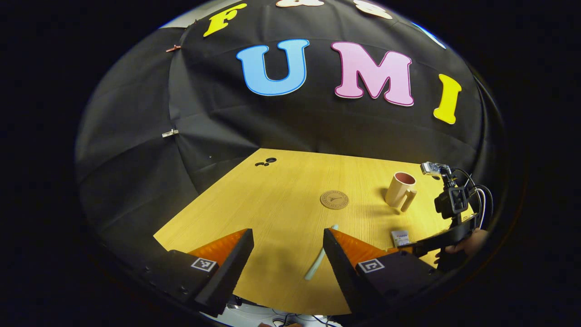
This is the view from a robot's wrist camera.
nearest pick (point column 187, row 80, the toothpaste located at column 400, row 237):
The toothpaste located at column 400, row 237
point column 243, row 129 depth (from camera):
68.8 cm
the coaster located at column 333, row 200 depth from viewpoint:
41.4 cm
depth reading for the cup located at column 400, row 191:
31.9 cm
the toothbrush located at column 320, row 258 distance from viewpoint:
23.9 cm
